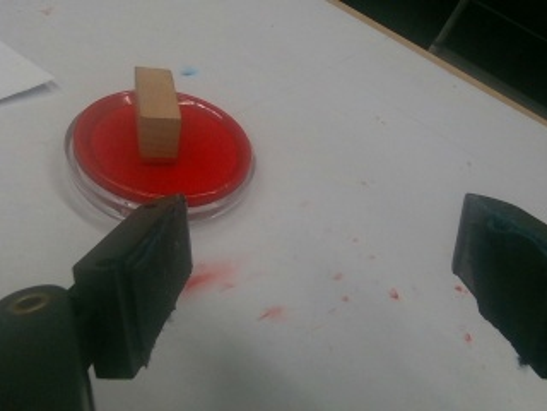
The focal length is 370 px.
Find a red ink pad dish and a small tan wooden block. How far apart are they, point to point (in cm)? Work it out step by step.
Red ink pad dish: at (122, 182), depth ≈ 14.0 cm
Small tan wooden block: at (156, 98), depth ≈ 14.5 cm
Difference across the image ≈ 3.5 cm
Depth difference = 14.5 - 14.0 = 0.5 cm
Straight-line distance = √(difference across the image² + depth difference²) = √(3.5² + 0.5²) = 3.5 cm
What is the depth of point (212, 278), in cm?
14.3
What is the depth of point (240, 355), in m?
0.126
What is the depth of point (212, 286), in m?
0.140
